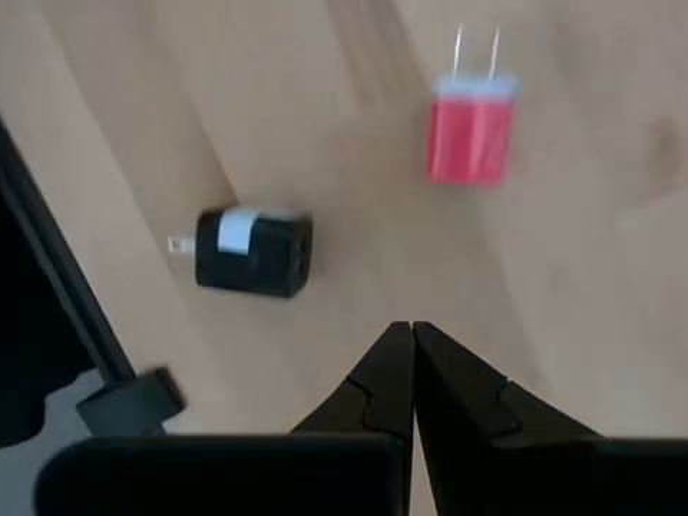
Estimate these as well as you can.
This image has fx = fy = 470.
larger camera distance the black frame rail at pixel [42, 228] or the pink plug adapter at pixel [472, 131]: black frame rail
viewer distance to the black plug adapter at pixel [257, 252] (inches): 7.1
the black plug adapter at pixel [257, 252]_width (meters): 0.033
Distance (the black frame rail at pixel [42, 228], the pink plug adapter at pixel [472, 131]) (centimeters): 21.0
